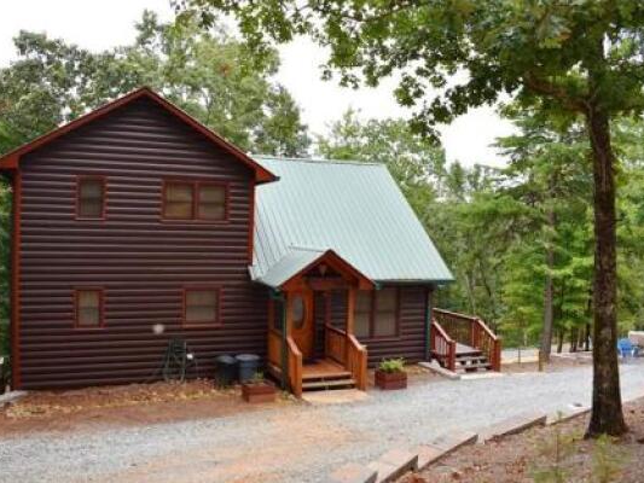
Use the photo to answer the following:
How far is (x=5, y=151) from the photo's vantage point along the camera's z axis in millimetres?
23655

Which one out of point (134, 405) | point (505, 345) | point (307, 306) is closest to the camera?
point (134, 405)

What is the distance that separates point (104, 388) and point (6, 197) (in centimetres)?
1207

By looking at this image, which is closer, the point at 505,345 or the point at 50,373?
the point at 50,373

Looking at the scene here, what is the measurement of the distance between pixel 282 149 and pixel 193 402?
1906 cm

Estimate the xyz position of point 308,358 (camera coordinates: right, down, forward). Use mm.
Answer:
(-351, 3054, 16419)

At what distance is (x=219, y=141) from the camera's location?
15.2 m

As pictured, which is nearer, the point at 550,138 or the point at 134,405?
the point at 134,405

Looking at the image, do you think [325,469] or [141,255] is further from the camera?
[141,255]

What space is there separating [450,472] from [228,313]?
915 centimetres

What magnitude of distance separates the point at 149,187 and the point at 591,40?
10.8 m

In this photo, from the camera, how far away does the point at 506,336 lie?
1820 inches

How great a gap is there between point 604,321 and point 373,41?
16.3 ft

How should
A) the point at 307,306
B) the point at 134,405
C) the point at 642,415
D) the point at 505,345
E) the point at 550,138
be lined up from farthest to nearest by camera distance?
1. the point at 505,345
2. the point at 550,138
3. the point at 307,306
4. the point at 134,405
5. the point at 642,415

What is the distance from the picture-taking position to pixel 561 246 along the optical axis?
22.6m

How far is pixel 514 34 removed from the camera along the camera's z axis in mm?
6271

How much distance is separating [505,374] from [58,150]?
12926 millimetres

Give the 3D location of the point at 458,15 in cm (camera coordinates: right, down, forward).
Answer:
(129, -215, 599)

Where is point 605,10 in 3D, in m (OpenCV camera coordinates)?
(2.63, -2.14, 5.90)

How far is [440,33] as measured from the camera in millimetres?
7989

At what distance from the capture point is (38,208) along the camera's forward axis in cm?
1389

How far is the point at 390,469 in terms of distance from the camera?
731cm

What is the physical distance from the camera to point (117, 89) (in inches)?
992
